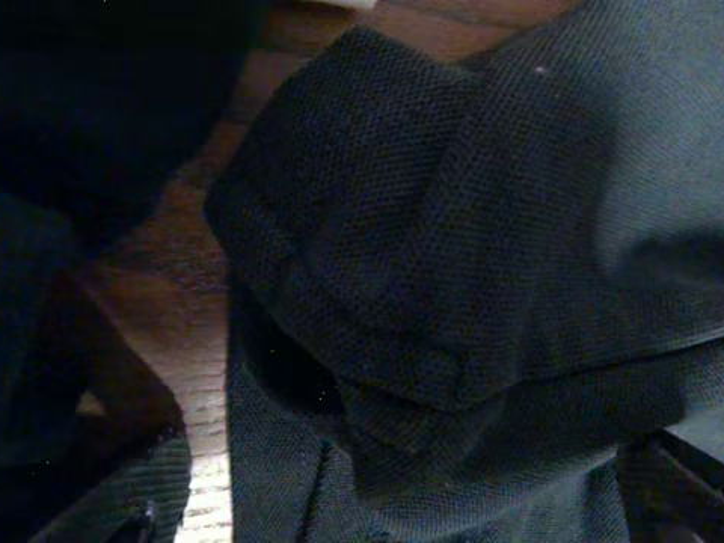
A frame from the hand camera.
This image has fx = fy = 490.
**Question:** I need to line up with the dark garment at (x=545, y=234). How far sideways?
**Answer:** It comes to 0.9 in to the right.

